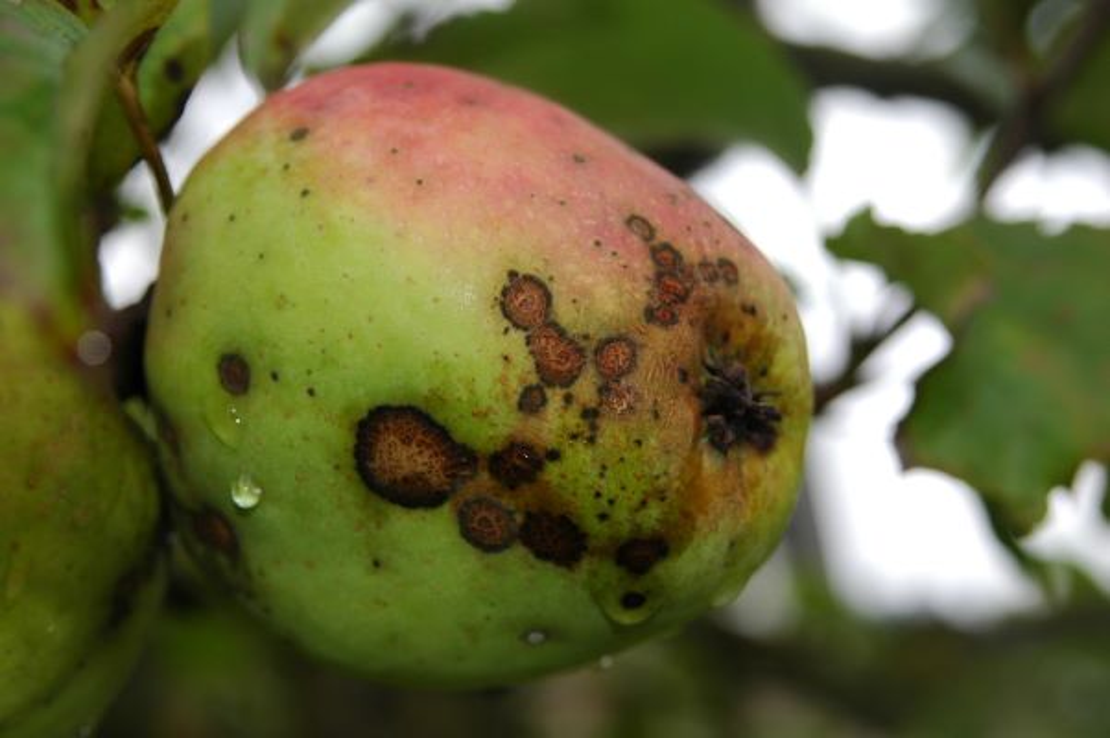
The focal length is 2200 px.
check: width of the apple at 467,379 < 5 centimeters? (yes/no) no
